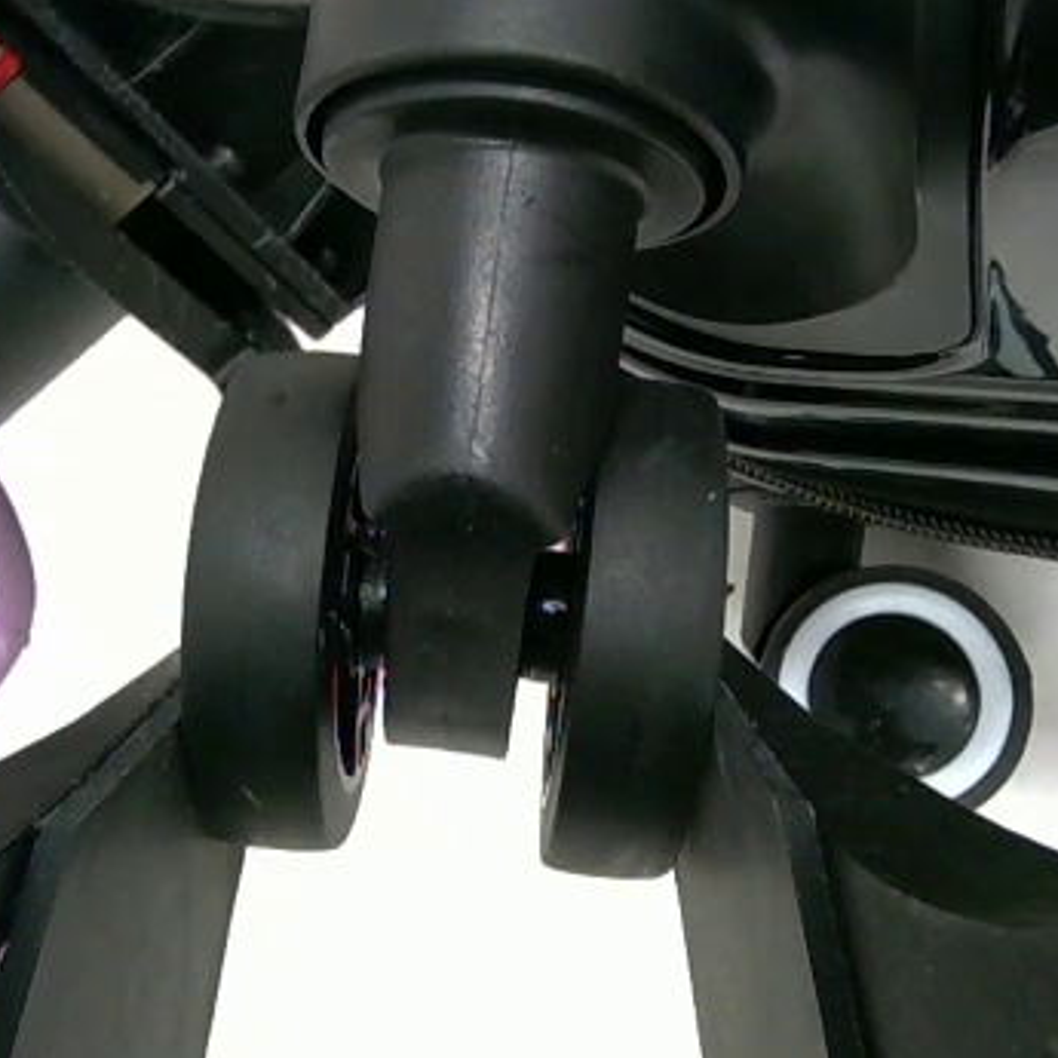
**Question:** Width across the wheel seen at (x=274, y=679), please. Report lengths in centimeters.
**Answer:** 1.6 centimeters

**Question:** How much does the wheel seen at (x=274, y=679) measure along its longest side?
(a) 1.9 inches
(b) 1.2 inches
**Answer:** (a)

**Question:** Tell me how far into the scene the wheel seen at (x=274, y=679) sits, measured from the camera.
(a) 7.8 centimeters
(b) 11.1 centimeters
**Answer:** (b)

